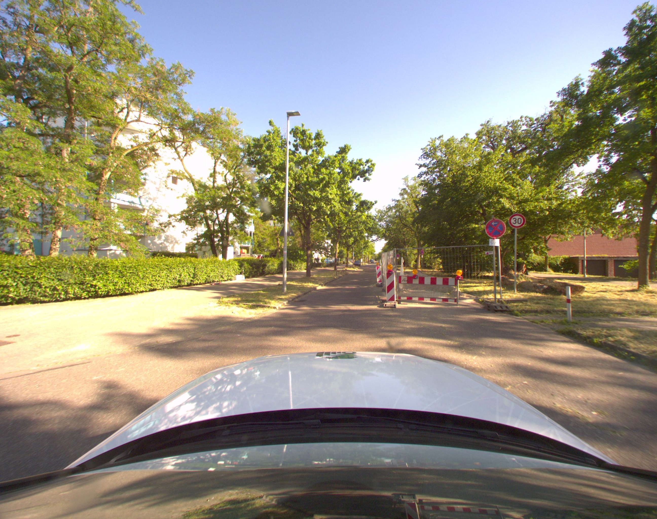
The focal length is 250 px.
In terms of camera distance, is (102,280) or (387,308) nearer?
(387,308)

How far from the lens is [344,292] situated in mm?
12499

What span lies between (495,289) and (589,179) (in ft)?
25.4

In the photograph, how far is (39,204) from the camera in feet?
33.8

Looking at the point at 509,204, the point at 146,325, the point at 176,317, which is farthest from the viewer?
the point at 509,204

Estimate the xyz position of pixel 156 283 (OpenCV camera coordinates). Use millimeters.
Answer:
(-7875, 1108, 10933)

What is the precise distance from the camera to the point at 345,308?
819cm

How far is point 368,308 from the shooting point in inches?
319

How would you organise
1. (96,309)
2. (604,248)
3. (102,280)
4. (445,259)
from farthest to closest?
(604,248)
(445,259)
(102,280)
(96,309)

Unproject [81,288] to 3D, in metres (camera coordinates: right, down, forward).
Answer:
(-9.03, 1.08, 8.81)

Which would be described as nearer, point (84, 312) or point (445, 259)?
point (84, 312)

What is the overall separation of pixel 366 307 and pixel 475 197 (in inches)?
415

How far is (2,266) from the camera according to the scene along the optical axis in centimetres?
758

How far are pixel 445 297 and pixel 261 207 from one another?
1331 centimetres

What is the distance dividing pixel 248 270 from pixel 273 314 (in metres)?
12.3

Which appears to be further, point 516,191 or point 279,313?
point 516,191

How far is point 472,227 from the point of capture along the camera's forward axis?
45.6 feet

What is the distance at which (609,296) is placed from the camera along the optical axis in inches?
355

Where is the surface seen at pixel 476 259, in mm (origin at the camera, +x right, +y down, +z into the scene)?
(11588, 127, 19926)

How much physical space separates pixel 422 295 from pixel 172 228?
3070 centimetres

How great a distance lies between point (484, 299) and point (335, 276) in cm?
1486

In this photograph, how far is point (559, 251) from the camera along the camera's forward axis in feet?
109

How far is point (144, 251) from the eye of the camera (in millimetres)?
16740
